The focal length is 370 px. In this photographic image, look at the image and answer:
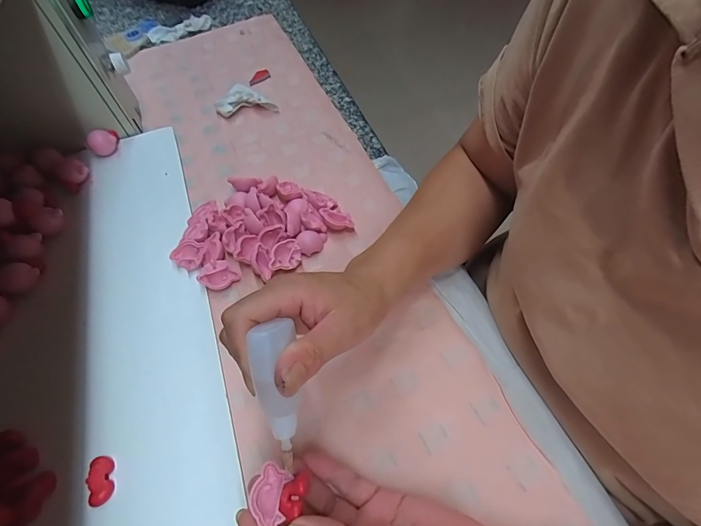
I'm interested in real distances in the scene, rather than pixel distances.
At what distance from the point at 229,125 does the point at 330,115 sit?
0.138 meters

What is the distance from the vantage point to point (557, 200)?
0.762ft

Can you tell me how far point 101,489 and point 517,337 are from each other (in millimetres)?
333

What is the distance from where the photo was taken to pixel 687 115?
0.155 m

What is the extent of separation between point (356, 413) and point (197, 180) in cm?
32.8

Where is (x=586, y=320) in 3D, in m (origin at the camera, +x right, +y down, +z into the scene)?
(0.145, 0.035, 0.232)

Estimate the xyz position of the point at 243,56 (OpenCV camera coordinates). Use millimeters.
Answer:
(-170, -326, 586)

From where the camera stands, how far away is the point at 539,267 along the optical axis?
25.2cm

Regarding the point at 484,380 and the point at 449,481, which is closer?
the point at 449,481

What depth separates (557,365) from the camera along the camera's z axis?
24.9 cm

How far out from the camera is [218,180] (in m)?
0.457

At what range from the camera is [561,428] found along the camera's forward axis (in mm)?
288

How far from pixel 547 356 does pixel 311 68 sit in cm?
51.3

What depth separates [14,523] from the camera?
25.5cm

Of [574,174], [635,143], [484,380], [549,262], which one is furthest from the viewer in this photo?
[484,380]

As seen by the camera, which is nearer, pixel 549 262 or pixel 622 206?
pixel 622 206

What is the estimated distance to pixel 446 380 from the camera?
306 millimetres

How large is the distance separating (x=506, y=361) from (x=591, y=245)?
134 mm

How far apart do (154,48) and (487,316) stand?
0.687 metres

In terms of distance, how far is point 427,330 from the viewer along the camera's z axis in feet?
1.088

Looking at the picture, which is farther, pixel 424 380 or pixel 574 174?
pixel 424 380

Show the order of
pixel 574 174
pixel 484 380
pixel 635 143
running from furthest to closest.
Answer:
pixel 484 380
pixel 574 174
pixel 635 143

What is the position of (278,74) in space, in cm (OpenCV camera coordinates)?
(-10.9, -28.3, 55.6)
